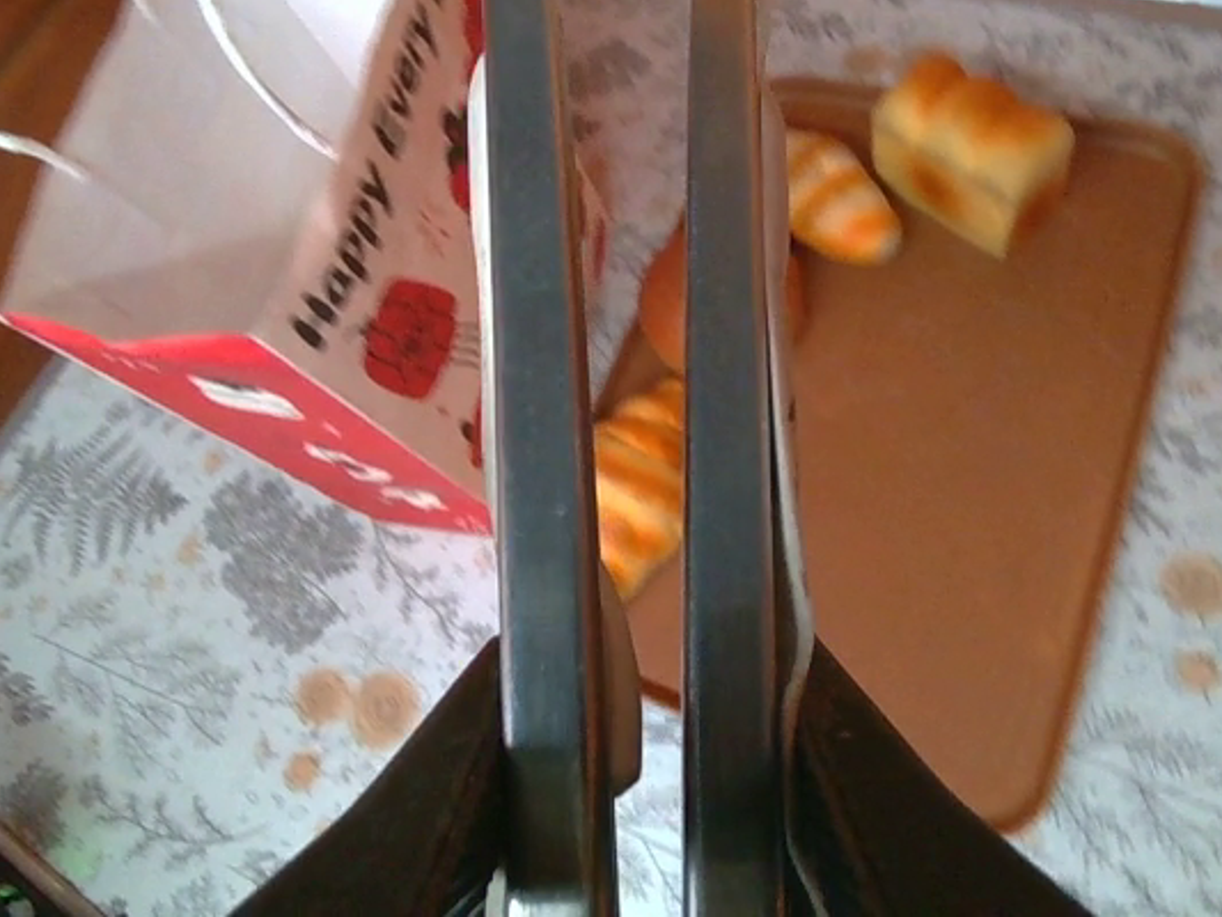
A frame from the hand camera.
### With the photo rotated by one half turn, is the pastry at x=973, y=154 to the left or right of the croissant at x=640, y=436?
left

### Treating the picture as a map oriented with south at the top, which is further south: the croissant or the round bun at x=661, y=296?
the round bun

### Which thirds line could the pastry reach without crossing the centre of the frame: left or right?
right

